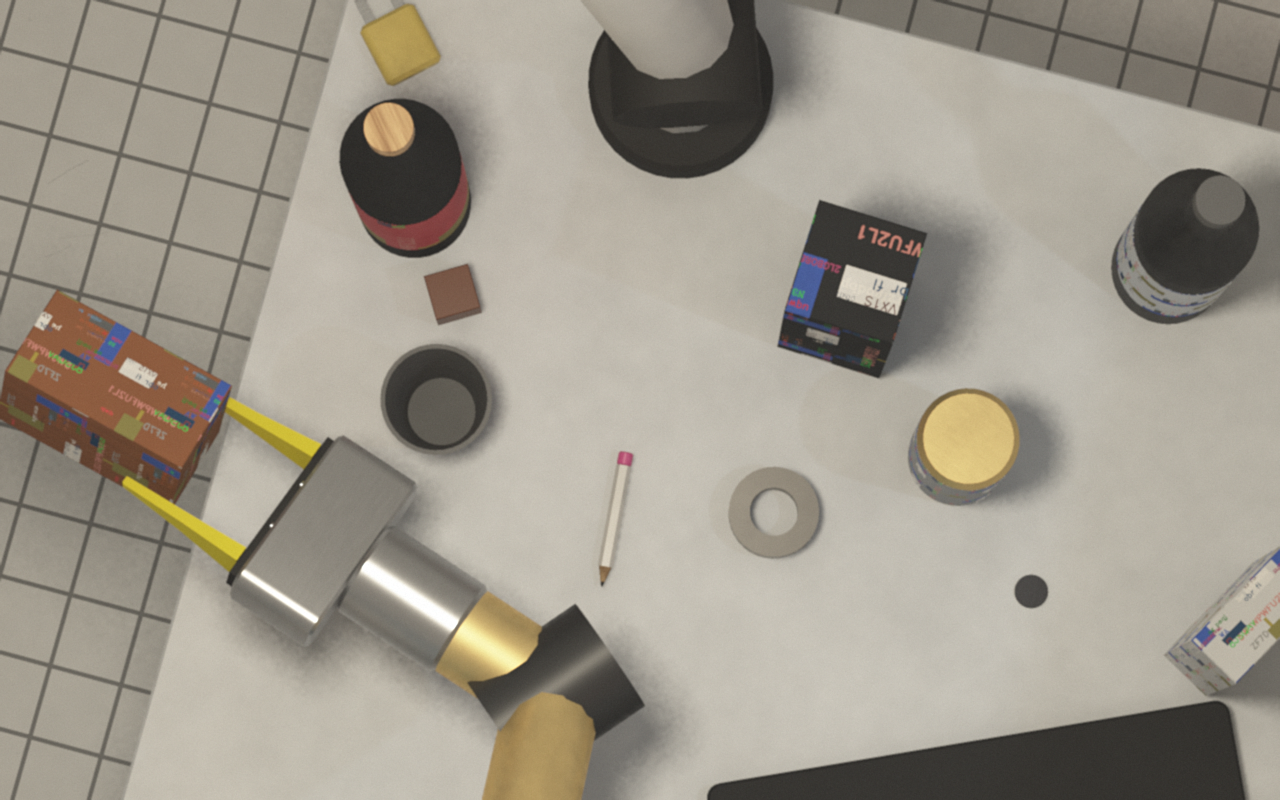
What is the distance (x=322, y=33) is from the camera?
3871 mm

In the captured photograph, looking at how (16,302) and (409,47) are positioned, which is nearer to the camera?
(409,47)

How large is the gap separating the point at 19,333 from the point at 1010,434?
111.7 centimetres

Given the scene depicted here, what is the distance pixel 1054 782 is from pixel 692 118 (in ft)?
1.663

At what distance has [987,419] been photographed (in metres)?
3.017

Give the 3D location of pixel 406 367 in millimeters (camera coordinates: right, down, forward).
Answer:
(-153, -21, 3084)

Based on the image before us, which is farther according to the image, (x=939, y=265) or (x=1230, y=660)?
(x=939, y=265)

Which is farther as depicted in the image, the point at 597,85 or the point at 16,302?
the point at 16,302

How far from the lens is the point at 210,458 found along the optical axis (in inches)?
150.90

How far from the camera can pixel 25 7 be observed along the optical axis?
3.874 metres

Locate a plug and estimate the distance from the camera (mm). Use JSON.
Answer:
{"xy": [398, 42], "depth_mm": 3156}

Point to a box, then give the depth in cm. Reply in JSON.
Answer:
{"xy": [112, 399], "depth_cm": 291.5}

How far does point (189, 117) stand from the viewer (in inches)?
152.11

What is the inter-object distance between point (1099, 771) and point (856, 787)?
0.527ft

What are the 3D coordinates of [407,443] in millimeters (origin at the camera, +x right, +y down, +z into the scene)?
(-151, 28, 3060)

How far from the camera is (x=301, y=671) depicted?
10.247ft

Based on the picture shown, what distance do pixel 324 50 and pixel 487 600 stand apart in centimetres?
104.1

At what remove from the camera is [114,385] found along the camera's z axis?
2.919 m

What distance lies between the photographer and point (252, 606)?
9.589ft
